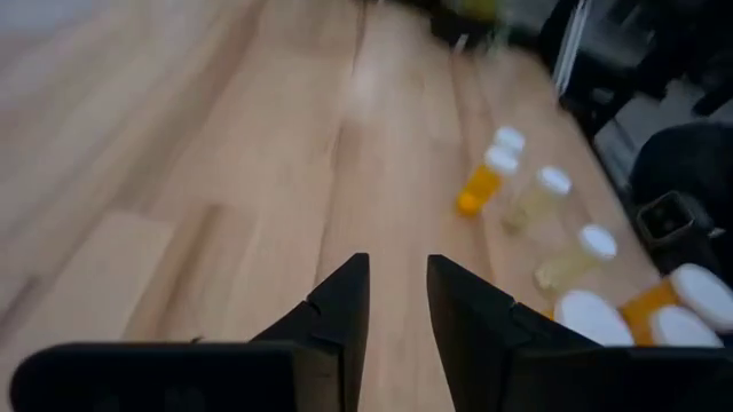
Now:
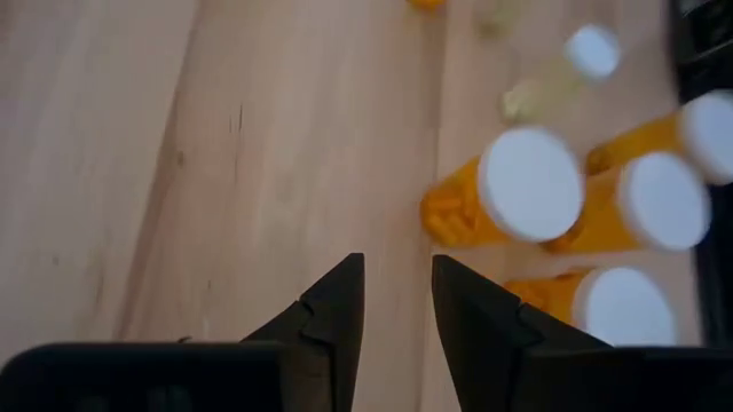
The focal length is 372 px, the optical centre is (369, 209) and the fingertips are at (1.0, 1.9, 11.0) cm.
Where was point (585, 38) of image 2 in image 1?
[590, 233]
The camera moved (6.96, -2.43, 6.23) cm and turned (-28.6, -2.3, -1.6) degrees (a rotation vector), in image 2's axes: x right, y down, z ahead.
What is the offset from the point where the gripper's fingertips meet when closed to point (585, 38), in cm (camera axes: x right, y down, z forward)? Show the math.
Match in image 1: (590, 233)
Lens distortion: small
With the camera's turn undone = (590, 233) rotated by (28.6, 2.3, 1.6) degrees = (636, 42)
Parallax in x = 636 − 585 = 51 px
Pixels from centre = 636 − 369 = 267 px
Depth = (focal length × move right − pixels from centre × move ahead) / parallax = (372 × 6.96 − 267 × 6.23) / 51 = (2589.12 − 1663.41) / 51 = 925.71 / 51 = 18.2 cm
Right of the camera ≈ 10.8 cm
Down from the camera ≈ -8.5 cm
Offset = (right, down, depth) − fingertips = (10.8, -8.5, 18.2) − (1.0, 1.9, 11.0) = (9.8, -10.4, 7.2) cm
Is that point where the fingertips would close? no
